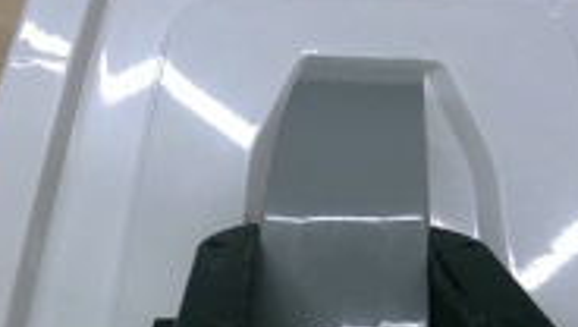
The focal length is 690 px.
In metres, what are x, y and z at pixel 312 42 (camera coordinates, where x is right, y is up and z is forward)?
(0.006, 0.030, 0.179)

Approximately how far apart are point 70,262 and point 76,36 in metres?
0.059

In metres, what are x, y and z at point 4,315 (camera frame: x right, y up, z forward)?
(-0.055, -0.030, 0.130)

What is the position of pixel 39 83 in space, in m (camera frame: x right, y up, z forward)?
(-0.061, 0.019, 0.169)

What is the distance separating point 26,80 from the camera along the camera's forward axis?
0.557 feet

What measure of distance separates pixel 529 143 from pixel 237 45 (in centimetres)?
7.7

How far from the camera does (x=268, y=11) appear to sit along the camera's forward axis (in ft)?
0.603

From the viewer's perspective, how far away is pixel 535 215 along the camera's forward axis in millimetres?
156

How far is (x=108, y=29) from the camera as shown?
18.5 cm

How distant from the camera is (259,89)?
174mm

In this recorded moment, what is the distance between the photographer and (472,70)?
0.173m

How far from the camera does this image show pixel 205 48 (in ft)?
0.594

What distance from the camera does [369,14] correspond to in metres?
0.182

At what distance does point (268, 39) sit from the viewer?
18.0 cm

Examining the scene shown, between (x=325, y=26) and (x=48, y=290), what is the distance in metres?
0.094

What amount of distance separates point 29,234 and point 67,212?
0.017 m
